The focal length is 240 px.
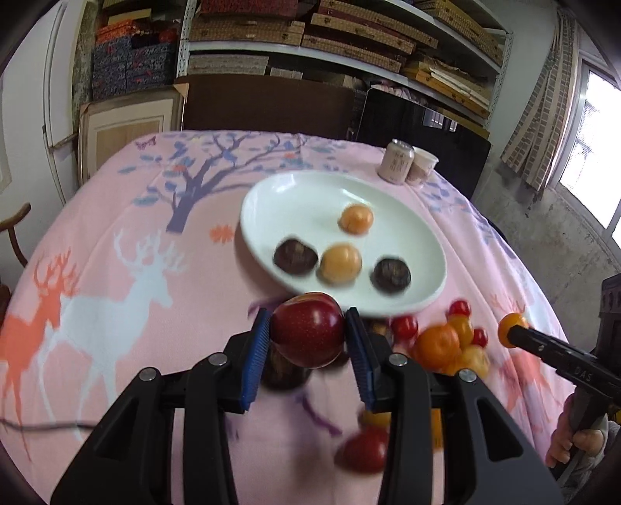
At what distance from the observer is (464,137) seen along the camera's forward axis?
109.8 centimetres

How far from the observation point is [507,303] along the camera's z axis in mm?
274

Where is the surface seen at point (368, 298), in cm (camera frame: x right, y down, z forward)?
(6.2, 4.3, 23.0)

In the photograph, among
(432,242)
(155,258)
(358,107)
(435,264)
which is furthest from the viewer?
(358,107)

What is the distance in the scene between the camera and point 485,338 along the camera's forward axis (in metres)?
0.199

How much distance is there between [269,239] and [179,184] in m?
0.194

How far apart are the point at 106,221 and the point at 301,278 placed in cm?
26.4

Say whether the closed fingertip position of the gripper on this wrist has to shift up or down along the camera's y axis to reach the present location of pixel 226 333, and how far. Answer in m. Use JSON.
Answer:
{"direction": "down", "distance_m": 0.030}

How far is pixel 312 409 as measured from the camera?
153 mm

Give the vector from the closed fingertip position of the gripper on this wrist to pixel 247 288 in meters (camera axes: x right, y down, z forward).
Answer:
(-0.056, -0.004, 0.090)

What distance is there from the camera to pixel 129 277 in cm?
18.9

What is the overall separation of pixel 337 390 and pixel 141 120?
1.272 meters

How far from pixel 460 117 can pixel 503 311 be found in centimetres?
137.4

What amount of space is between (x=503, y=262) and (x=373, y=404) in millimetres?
465

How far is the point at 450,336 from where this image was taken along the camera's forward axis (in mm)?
177

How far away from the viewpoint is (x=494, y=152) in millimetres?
1150

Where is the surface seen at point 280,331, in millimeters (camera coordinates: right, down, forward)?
(-12, 35, 105)

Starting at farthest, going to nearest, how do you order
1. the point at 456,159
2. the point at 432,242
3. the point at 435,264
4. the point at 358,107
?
the point at 456,159
the point at 358,107
the point at 432,242
the point at 435,264

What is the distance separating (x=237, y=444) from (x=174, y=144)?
54.3 centimetres

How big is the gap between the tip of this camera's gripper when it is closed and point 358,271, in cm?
10.8

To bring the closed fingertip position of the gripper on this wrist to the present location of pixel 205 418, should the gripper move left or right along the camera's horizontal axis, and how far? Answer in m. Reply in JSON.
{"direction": "left", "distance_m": 0.027}

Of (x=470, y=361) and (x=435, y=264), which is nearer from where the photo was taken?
(x=470, y=361)

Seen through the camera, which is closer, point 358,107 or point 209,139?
point 209,139

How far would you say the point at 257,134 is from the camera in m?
0.533

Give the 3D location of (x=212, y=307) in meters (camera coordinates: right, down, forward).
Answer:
(-0.084, 0.046, 0.198)

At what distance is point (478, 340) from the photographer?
197mm

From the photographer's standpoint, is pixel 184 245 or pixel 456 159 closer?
pixel 184 245
